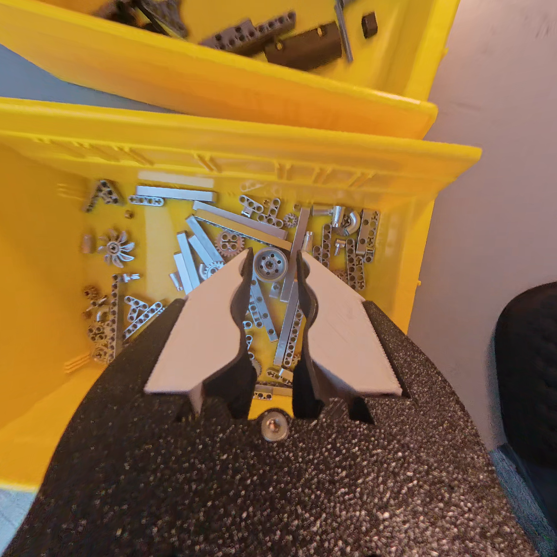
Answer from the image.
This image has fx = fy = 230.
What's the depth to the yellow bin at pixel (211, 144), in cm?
12.2 cm.
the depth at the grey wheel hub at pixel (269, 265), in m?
0.207 m.
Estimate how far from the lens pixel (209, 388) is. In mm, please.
65 mm.
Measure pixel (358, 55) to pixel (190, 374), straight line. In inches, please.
10.0 in.
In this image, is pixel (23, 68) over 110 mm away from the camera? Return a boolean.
True
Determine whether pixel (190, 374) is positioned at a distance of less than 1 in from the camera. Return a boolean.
False
